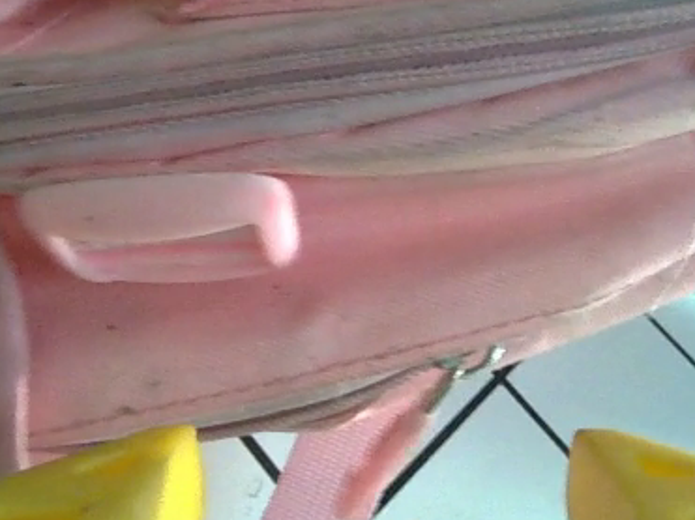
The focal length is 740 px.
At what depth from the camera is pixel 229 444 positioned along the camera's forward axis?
23.8 centimetres

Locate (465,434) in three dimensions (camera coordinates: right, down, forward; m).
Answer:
(0.044, 0.064, 0.277)

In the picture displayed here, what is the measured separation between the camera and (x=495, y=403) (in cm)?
29.0

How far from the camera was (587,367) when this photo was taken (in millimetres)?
321

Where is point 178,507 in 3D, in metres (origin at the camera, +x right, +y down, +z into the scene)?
(-0.019, 0.028, 0.088)

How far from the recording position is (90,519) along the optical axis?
0.072 metres

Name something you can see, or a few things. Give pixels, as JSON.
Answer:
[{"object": "loose pink strap", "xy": [332, 489]}]

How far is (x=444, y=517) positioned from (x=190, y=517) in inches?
7.00

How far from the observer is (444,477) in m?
0.264

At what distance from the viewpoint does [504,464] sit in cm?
27.7

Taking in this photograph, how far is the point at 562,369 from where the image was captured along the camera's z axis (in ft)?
1.031

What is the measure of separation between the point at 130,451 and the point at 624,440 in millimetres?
57

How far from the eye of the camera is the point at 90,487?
7.8cm
